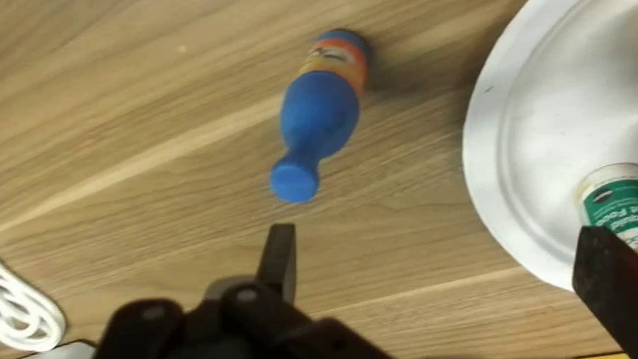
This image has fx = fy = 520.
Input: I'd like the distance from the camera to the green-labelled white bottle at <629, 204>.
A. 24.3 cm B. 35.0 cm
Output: A
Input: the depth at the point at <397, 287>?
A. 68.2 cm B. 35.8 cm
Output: B
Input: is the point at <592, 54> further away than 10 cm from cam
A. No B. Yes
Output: B
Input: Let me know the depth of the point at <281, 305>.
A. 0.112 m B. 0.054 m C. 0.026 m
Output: A
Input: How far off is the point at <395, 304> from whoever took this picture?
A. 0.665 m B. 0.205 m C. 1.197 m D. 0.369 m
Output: D
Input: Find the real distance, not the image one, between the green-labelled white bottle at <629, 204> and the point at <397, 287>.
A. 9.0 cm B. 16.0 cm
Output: B
